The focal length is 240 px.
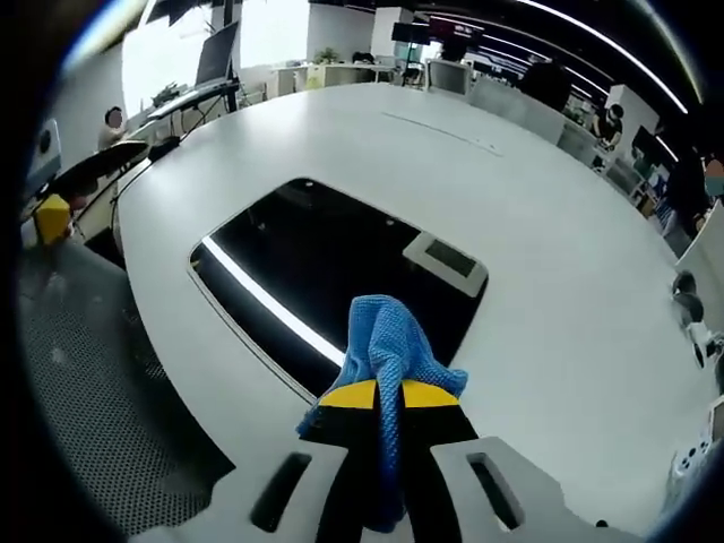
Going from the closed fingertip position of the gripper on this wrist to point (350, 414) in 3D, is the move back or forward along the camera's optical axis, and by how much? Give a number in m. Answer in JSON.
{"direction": "back", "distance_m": 0.053}

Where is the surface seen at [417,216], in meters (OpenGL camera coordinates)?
(0.041, 0.057, -0.227)

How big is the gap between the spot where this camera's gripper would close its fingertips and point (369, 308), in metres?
0.04

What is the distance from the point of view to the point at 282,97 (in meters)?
0.62

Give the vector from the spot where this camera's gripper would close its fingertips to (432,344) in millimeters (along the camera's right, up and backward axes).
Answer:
(24, 12, -14)

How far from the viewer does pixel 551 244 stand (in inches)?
9.10

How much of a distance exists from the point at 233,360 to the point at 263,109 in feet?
2.31

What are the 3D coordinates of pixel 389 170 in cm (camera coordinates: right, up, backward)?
(1.7, 13.3, -28.4)

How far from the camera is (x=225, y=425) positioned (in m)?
0.10

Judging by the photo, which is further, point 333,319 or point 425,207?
point 425,207

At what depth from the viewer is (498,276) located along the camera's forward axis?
19.0 centimetres

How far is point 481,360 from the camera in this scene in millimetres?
143

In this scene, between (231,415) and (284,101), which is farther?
(284,101)

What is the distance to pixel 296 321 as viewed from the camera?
14.5 cm

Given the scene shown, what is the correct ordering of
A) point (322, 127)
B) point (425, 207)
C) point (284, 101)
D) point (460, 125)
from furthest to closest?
point (284, 101)
point (460, 125)
point (322, 127)
point (425, 207)

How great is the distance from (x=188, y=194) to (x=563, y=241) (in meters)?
0.51

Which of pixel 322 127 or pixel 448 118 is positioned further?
pixel 448 118

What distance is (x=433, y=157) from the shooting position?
0.33 meters

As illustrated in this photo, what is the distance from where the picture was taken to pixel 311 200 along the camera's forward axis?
0.22 m

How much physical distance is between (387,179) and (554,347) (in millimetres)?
249

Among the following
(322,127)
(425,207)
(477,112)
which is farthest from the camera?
(477,112)

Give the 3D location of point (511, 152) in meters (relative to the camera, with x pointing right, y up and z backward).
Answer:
(0.310, 0.282, -0.432)

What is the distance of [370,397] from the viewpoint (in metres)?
0.09

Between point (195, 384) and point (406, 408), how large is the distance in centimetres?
13.8

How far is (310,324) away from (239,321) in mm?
51

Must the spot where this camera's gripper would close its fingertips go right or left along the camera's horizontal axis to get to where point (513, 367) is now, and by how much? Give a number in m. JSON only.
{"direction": "right", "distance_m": 0.085}

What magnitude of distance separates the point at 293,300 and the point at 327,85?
4175 millimetres
